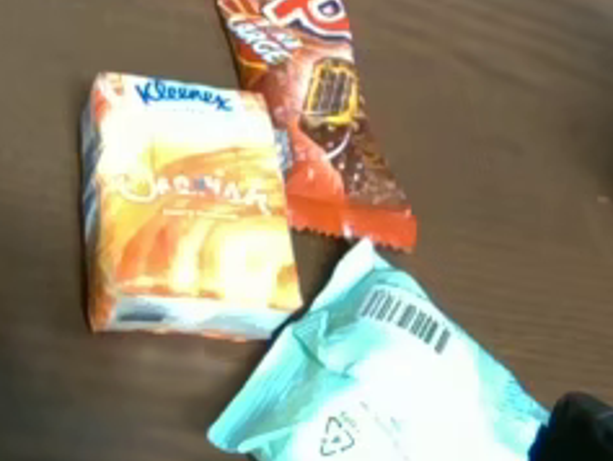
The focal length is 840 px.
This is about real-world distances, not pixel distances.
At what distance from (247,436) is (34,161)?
98 millimetres

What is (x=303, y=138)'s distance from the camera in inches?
10.58

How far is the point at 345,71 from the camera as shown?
29.1 centimetres

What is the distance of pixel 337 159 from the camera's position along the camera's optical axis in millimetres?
272

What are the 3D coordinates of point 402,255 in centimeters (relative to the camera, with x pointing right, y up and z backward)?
(2.9, -0.7, -28.7)

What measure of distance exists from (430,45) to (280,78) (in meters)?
0.09

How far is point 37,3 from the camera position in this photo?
0.887 feet

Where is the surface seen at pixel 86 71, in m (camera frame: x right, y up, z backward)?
(-0.072, 0.052, -0.266)

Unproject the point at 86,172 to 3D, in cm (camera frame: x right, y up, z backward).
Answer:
(-6.3, 1.6, -23.4)

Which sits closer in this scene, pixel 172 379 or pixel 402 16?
pixel 172 379

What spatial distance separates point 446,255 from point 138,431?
0.13 m

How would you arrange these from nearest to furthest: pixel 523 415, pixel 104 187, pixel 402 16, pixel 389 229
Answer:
pixel 104 187 → pixel 523 415 → pixel 389 229 → pixel 402 16

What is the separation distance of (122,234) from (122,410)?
0.149ft

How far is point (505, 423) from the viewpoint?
0.24m

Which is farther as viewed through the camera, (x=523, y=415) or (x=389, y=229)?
(x=389, y=229)

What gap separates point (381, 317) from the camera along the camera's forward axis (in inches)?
9.34

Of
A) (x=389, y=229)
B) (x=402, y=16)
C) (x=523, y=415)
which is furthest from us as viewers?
(x=402, y=16)

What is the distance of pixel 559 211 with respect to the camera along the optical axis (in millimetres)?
333

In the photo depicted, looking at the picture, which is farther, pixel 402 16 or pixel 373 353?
pixel 402 16

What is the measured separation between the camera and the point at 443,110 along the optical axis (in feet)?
1.10

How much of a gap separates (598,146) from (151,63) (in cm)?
18.8

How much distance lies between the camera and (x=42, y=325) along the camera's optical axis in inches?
8.54

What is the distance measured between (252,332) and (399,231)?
69mm
